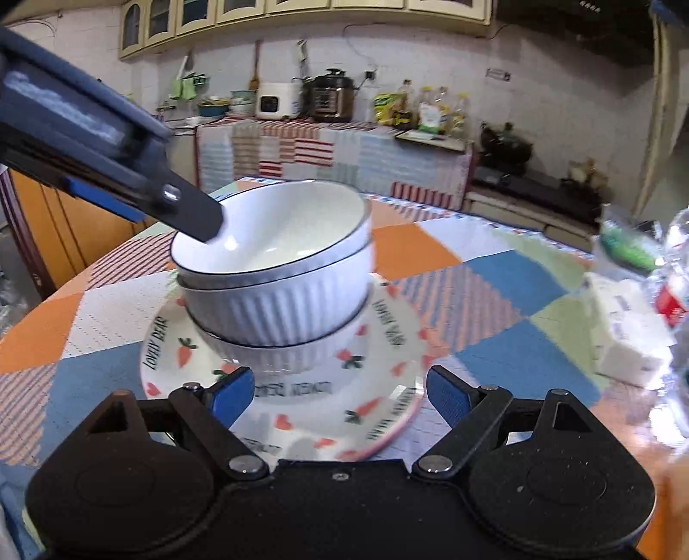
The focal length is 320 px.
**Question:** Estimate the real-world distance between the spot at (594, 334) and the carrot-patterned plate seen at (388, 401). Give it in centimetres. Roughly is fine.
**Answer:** Around 25 cm.

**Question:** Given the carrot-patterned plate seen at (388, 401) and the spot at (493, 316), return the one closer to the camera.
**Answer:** The carrot-patterned plate seen at (388, 401) is nearer.

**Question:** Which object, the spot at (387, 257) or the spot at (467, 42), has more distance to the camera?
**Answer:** The spot at (467, 42) is farther.

